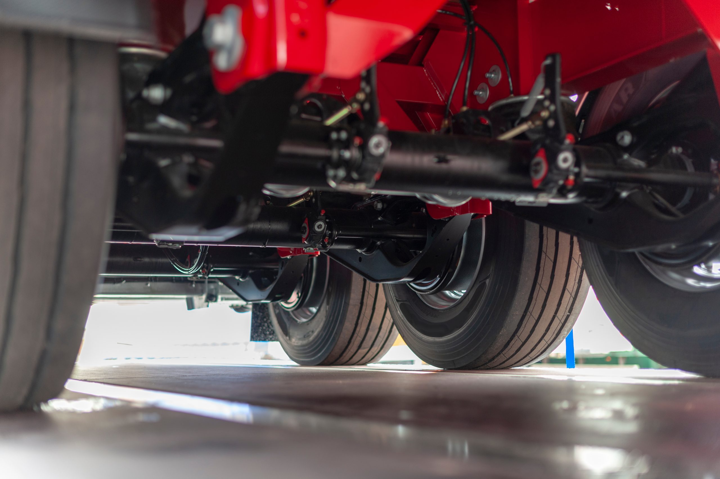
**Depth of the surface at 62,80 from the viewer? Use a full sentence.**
In this image, the depth of the surface at 62,80 is roughly 302 centimetres.

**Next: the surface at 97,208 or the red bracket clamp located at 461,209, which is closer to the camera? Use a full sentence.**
In this photo, of the surface at 97,208 and the red bracket clamp located at 461,209, the one closer to the camera is the surface at 97,208.

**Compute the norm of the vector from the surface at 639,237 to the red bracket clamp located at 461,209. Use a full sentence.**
The estimated distance from the red bracket clamp located at 461,209 to the surface at 639,237 is 90 centimetres.

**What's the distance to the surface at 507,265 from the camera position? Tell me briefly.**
The depth at the surface at 507,265 is 481 centimetres.

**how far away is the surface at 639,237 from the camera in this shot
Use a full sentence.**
The picture puts the surface at 639,237 at a depth of 392 centimetres.

